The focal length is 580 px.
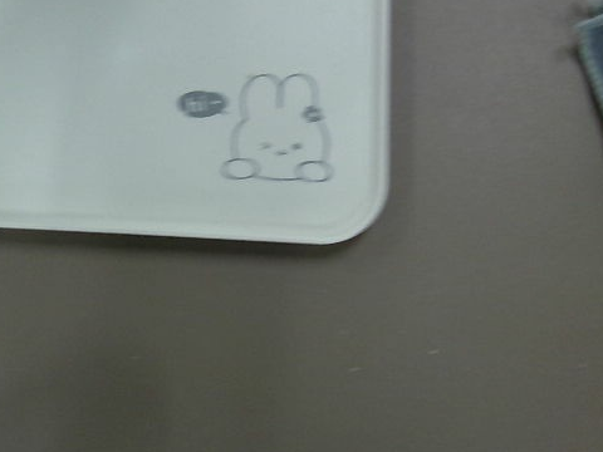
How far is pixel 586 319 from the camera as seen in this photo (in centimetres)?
30.8

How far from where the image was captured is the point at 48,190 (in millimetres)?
327

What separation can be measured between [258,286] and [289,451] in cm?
8.7

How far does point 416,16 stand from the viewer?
13.25 inches

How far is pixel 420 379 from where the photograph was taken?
305 millimetres

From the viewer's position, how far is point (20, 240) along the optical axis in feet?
1.064

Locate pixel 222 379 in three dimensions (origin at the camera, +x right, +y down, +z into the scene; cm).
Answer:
(-4.2, 8.2, 30.8)

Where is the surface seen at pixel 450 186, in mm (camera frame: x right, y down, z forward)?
(81, -22, 321)

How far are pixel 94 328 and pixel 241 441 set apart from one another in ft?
0.331

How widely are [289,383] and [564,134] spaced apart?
0.656 feet

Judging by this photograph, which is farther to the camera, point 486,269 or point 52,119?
point 52,119

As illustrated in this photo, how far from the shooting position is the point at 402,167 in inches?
12.72

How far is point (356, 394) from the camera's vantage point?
30.5 cm

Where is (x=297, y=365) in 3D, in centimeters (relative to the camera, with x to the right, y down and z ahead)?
(-0.2, 7.4, 30.8)

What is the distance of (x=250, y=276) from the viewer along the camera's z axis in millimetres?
316

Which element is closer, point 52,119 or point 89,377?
point 89,377

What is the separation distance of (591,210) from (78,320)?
0.929 ft

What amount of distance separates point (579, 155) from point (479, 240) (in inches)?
2.82

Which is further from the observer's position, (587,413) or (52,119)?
(52,119)

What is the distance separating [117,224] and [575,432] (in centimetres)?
26.3

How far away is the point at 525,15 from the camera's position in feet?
1.097
